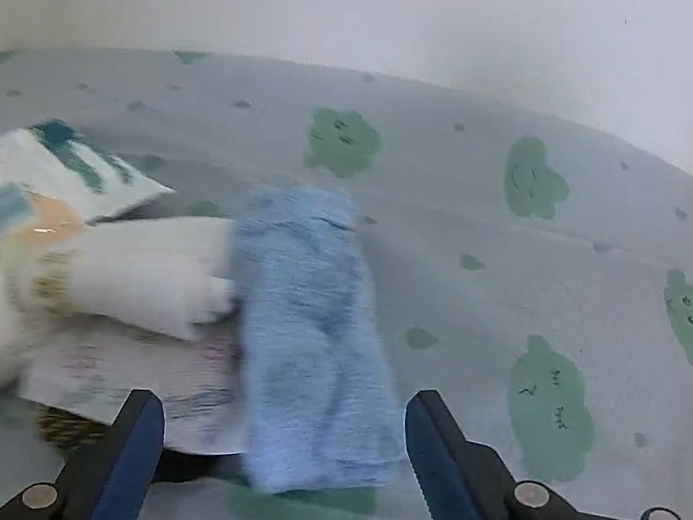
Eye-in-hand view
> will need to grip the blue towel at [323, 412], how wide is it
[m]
Close to 0.046 metres.
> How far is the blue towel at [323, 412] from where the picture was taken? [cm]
14.2 centimetres or so.
